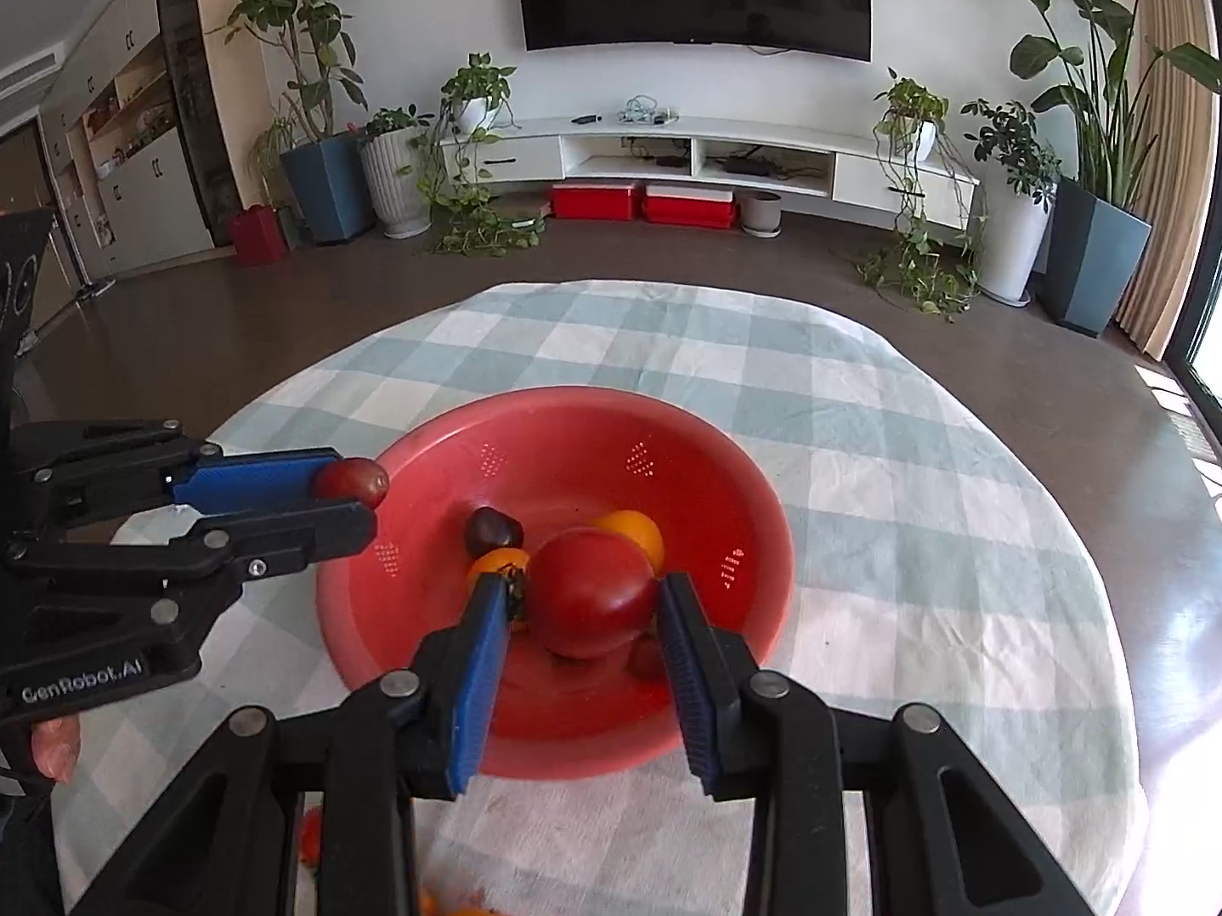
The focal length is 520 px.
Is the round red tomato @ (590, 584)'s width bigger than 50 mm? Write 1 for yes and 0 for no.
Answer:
0
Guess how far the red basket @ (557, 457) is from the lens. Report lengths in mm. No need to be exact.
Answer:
281 mm, roughly.
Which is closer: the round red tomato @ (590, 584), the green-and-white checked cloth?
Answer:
It looks like the round red tomato is nearer.
